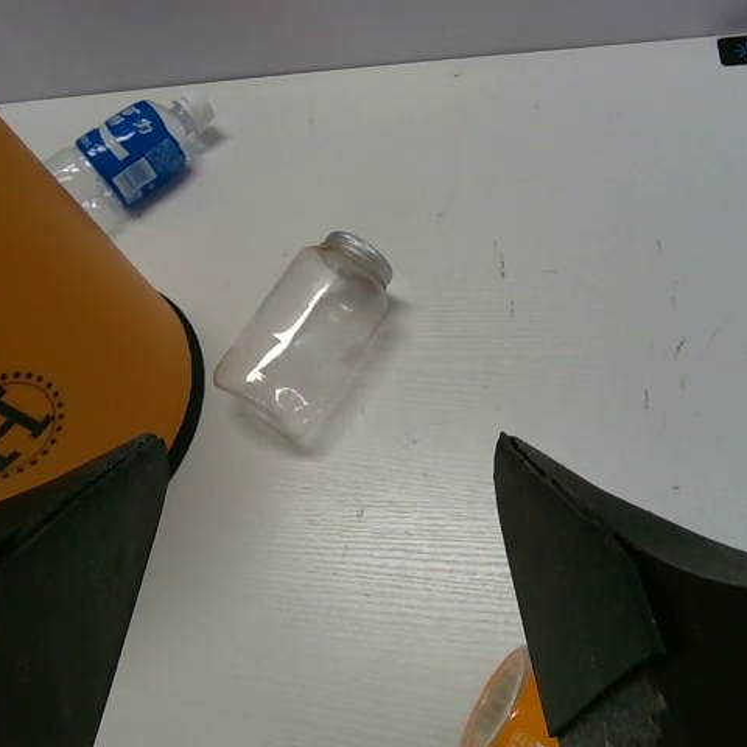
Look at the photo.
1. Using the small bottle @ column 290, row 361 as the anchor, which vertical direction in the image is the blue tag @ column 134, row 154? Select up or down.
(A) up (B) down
A
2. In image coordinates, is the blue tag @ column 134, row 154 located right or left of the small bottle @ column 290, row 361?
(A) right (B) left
B
